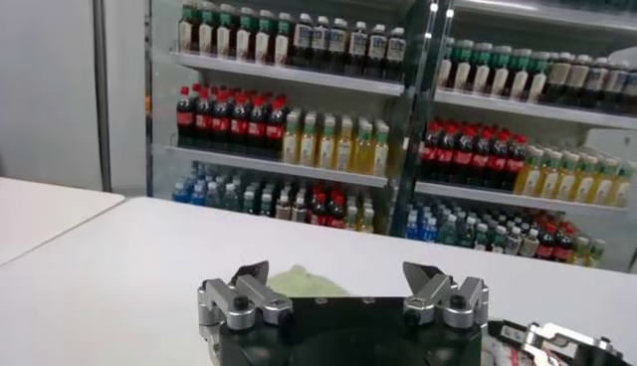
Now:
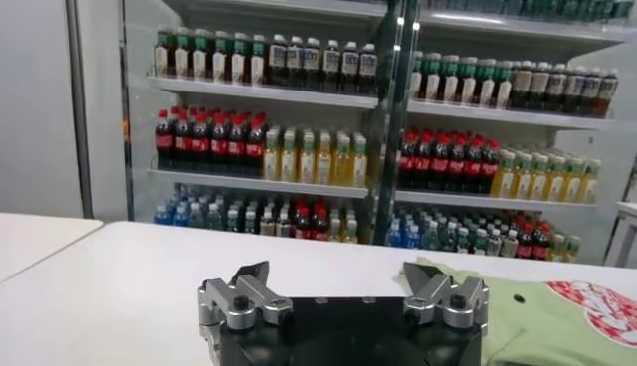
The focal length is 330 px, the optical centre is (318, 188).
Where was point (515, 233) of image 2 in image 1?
[536, 232]
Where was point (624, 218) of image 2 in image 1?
out of view
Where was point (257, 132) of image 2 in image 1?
[278, 114]
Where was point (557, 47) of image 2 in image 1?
[599, 39]
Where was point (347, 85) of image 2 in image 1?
[373, 69]
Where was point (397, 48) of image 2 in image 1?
[428, 33]
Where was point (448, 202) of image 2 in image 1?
[469, 196]
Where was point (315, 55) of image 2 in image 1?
[341, 36]
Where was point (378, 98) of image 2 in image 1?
[404, 85]
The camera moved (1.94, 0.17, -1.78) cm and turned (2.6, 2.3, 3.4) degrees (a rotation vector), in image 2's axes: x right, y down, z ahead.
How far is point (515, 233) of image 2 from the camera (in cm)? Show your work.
Same point in image 1: (536, 232)
Lens distortion: small
With the camera's turn undone = (536, 232) rotated by (-2.6, -2.3, -3.4) degrees = (521, 234)
Disparity in x = 521 - 515 = 6 px, too small to triangulate
Estimated depth ≈ 140.3 cm
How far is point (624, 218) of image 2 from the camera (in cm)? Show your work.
Same point in image 1: out of view, so can't triangulate
Estimated depth ≈ 121.2 cm
